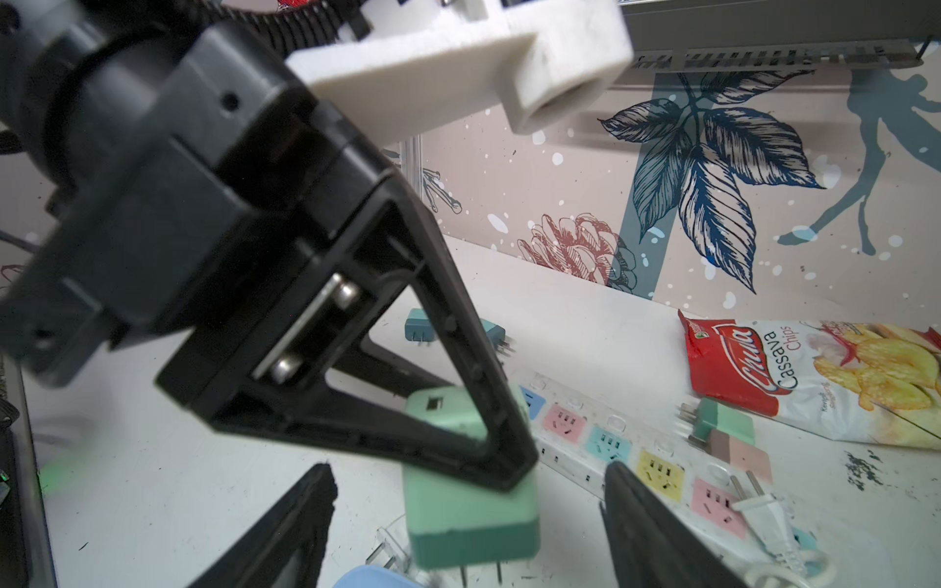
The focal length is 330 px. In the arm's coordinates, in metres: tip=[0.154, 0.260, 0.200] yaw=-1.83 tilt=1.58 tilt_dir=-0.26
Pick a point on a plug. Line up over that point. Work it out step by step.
Plug: pixel (468, 513)
Where the gripper would land: (465, 477)
Offset right in the picture ≈ 0.002 m
Offset up in the picture ≈ -0.006 m
Picture right, in the arm's axes = (cos(yaw), sin(yaw)) = (cos(-1.83), sin(-1.83)) = (-0.256, -0.967)
Picture up, in the arm's axes = (-sin(yaw), cos(yaw)) = (0.967, -0.256)
Move = offset right × picture right + offset up × picture up = 0.002 × (-0.256, -0.967) + (-0.006) × (0.967, -0.256) = (-0.006, 0.000) m
New position = tip + move = (0.154, 0.260) + (-0.006, 0.000) = (0.148, 0.260) m
Length of the move = √((-0.006)² + 0.000²) = 0.006 m
Already lined up (within 0.02 m)? 0.006 < 0.02, so yes
